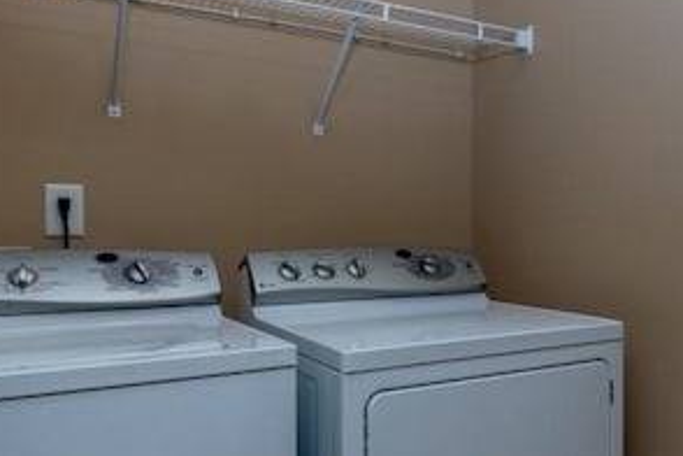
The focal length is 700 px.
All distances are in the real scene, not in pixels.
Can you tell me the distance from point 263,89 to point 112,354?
1.04 metres

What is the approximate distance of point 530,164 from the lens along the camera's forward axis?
6.62ft

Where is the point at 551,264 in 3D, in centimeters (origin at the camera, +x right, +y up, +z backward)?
(60, -10, -191)

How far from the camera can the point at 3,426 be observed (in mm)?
1052

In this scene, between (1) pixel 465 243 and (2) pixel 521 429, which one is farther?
(1) pixel 465 243

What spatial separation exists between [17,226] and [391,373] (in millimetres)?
1005

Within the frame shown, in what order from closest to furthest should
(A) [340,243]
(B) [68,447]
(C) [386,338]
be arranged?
(B) [68,447] → (C) [386,338] → (A) [340,243]

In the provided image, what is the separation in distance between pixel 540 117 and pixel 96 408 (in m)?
1.42

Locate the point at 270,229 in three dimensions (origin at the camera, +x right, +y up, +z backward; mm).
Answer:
(-187, -9, -2005)

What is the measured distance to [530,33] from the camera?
2021 millimetres

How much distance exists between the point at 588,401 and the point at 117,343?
3.12 feet

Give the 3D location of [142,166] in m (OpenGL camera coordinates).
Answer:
(-0.49, 0.15, -1.87)

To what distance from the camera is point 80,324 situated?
1424 mm

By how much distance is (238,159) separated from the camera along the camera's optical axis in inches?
77.8

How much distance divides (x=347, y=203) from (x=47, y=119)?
2.61ft

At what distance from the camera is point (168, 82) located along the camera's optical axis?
1907 mm

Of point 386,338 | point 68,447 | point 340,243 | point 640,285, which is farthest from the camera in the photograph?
point 340,243

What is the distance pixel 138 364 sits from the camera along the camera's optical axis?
113 centimetres

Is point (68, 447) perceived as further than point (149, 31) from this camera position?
No

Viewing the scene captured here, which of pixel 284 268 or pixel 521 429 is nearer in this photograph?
pixel 521 429

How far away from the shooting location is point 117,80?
1.82 metres

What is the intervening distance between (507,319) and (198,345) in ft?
2.32

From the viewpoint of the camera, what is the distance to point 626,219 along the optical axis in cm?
167
